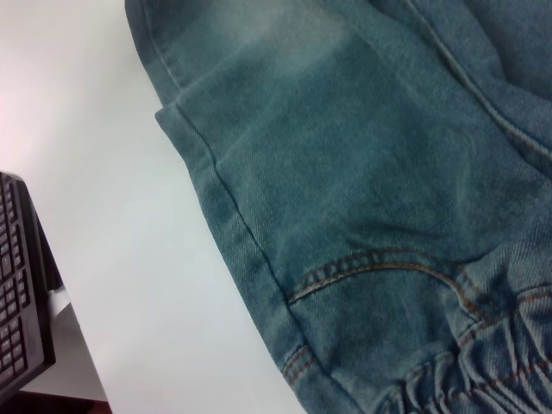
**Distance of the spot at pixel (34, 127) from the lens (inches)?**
18.3in.

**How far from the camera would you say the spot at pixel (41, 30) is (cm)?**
53.6cm.

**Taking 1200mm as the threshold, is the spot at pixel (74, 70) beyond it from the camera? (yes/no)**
No.

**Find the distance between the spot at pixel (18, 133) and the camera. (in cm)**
47.4cm.

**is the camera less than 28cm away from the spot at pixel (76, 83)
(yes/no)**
No.

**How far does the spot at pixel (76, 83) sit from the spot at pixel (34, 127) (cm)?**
5.5cm.

